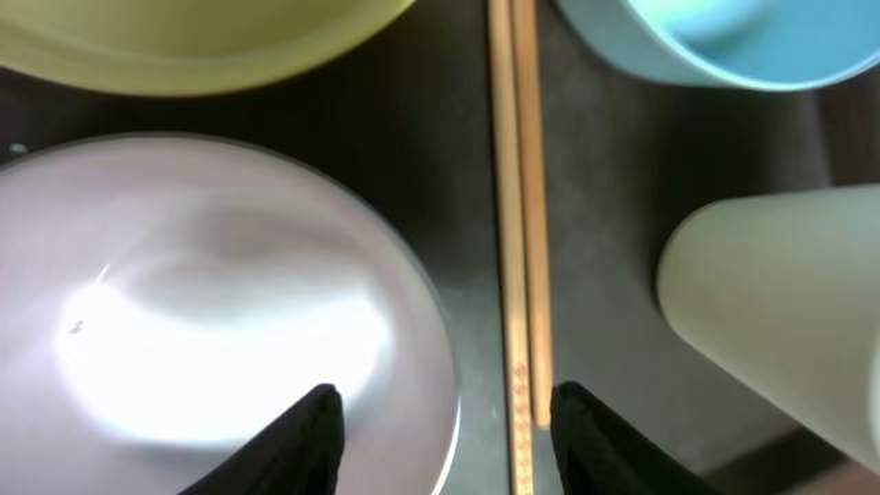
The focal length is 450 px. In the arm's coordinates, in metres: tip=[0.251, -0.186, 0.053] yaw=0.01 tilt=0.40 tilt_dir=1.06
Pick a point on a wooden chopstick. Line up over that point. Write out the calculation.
Wooden chopstick: at (539, 378)
Spot straight below the gripper: (414, 348)
Gap right in the picture ≈ 0.048 m
Gap up in the picture ≈ -0.020 m
Picture right, in the arm's axes = (cos(yaw), sin(yaw)) = (cos(0.01), sin(0.01)) = (1.000, 0.010)
Picture up, in the arm's axes = (-sin(yaw), cos(yaw)) = (-0.010, 1.000)
Move = gap right × picture right + gap up × picture up = 0.048 × (1.000, 0.010) + (-0.020) × (-0.010, 1.000) = (0.048, -0.020) m
New position = tip + move = (0.251, -0.186) + (0.048, -0.020) = (0.299, -0.206) m
Length of the move = √(0.048² + (-0.020)²) = 0.052 m
Lined up before moving (within 0.02 m)? 0.052 ≥ 0.02, so no
